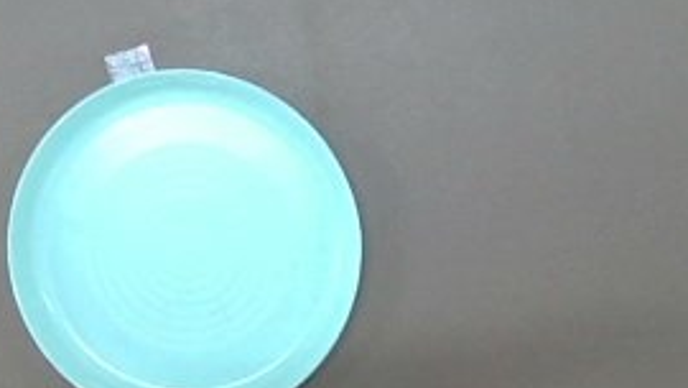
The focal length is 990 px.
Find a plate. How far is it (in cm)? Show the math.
Position in the image: (182, 215)
Opposite edges: (8, 247), (360, 247)
Size in the image = 360 − 8 = 352 px
Real size ≈ 18.3 cm
Depth = focal length × real size / size in the image = 990 × 18.3 / 352 = 51.5 cm
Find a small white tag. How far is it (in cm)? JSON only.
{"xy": [131, 62], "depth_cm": 51.6}
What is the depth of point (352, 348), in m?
0.531
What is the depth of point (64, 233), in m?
0.524
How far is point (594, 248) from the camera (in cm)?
51.6
